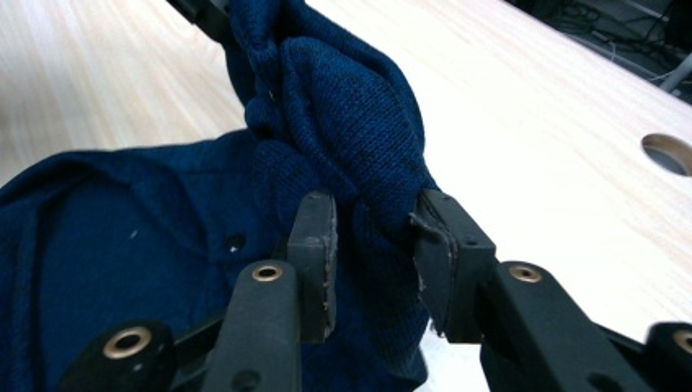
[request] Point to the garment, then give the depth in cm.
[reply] [343, 115], 9.7 cm
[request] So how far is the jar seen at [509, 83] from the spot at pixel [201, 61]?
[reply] There isn't a jar in this view.
